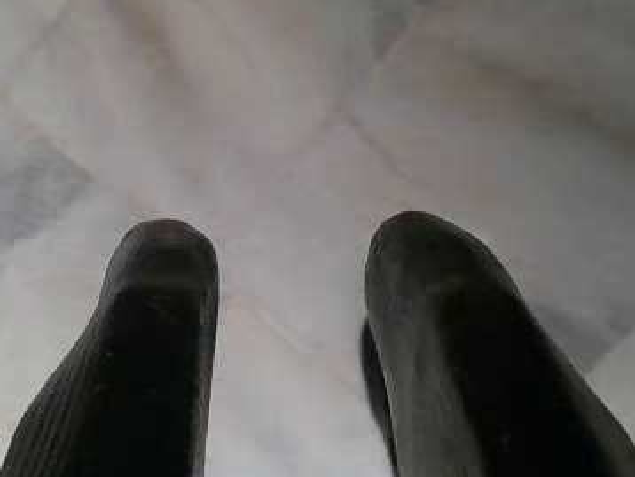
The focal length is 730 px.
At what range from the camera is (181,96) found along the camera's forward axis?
26.55 inches

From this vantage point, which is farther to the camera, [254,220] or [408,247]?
[254,220]

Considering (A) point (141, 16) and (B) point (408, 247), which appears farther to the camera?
(A) point (141, 16)

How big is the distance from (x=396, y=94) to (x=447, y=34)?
7.1 centimetres

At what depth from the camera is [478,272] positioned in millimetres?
81

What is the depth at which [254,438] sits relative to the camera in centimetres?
66.7

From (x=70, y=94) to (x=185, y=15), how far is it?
5.37 inches

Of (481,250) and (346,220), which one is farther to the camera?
(346,220)

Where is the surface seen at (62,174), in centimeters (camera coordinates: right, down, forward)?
(-24.6, -6.2, 68.0)

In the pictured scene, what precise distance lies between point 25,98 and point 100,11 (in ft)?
0.369

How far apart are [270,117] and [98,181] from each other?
0.577 ft

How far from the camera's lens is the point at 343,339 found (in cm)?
66.2

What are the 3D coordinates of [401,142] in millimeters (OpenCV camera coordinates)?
(75, -87, 663)

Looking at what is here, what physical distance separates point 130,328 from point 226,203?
60.6 centimetres

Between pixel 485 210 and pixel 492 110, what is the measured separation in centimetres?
8.9

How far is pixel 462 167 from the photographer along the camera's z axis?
66.0cm

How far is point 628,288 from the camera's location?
653mm

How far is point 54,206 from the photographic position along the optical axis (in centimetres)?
68.0

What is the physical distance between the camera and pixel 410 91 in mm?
663

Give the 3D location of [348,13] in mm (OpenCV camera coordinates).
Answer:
(28, -209, 667)

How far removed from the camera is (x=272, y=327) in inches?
26.20
